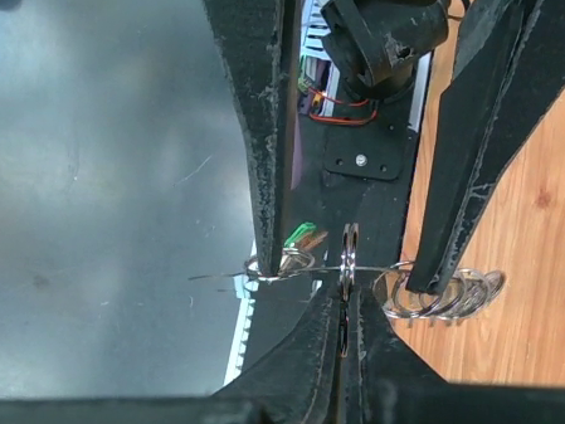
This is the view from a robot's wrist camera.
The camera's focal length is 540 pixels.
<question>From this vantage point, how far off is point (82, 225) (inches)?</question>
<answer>21.1 in</answer>
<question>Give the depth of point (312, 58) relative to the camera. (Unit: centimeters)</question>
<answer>52.5 cm</answer>
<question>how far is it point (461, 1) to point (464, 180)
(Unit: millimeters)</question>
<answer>432 mm</answer>
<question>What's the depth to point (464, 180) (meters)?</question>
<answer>0.115 m</answer>
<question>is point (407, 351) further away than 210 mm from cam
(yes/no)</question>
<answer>No</answer>
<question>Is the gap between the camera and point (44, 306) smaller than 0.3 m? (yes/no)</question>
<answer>No</answer>
